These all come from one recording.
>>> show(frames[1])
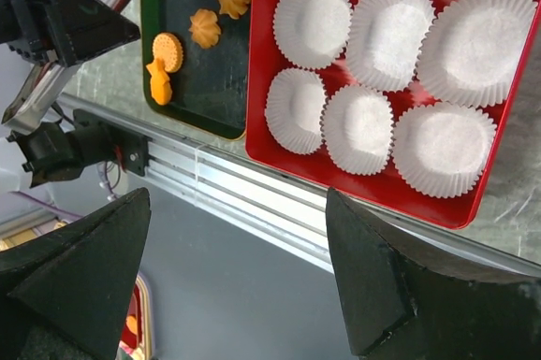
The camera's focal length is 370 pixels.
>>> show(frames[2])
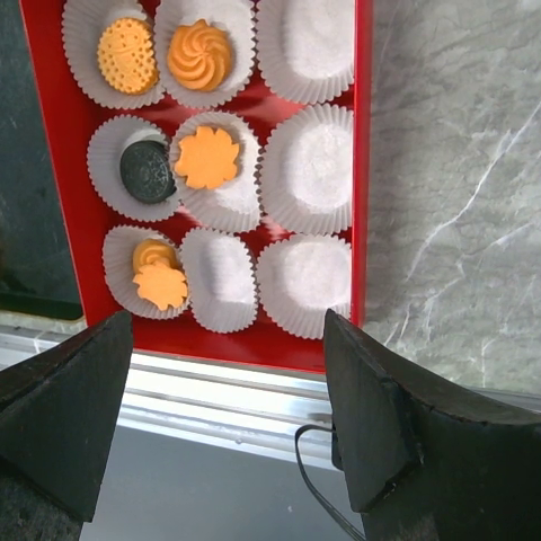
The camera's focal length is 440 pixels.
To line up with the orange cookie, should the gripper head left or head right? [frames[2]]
Left
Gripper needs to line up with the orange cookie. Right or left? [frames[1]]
Left
